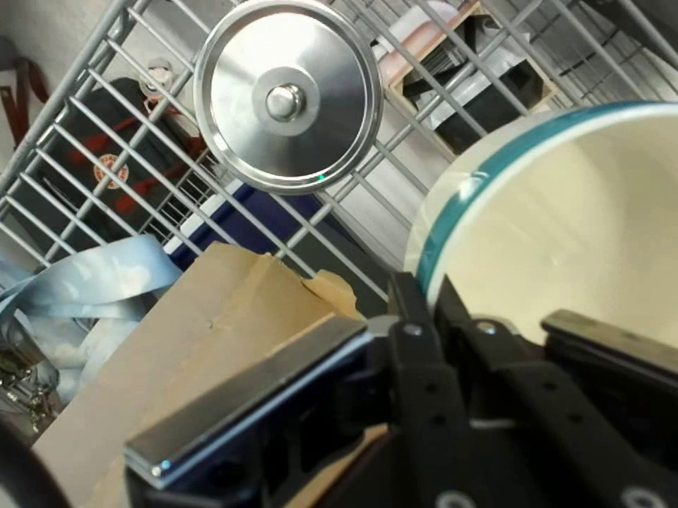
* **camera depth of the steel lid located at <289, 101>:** 10.5 inches
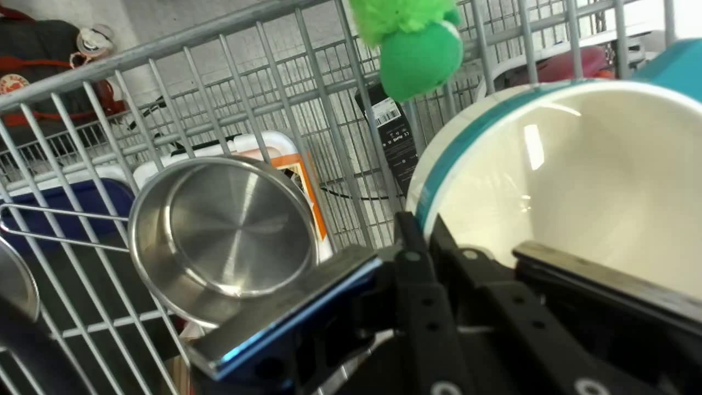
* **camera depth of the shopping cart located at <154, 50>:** 8.6 inches
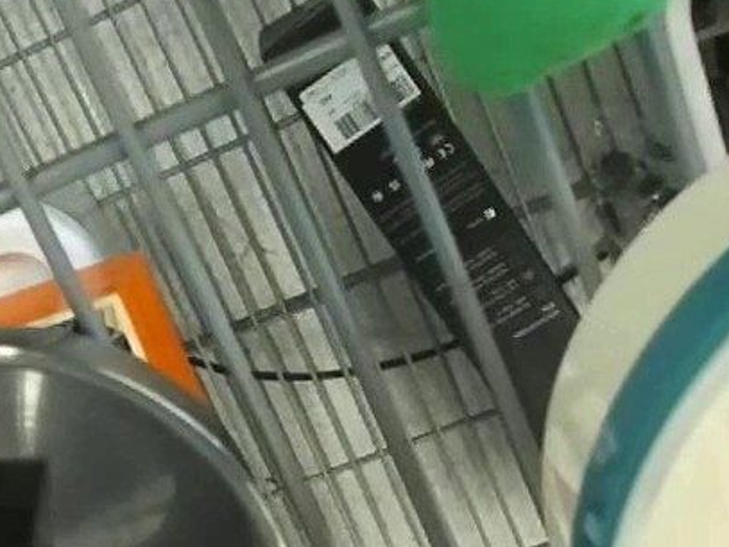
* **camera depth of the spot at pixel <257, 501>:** 8.1 inches
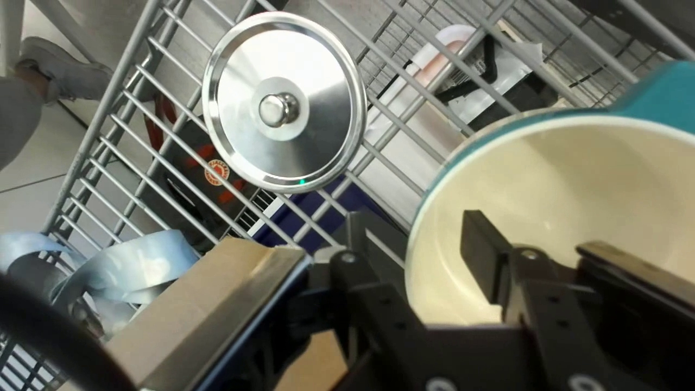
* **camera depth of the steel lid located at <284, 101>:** 8.8 inches
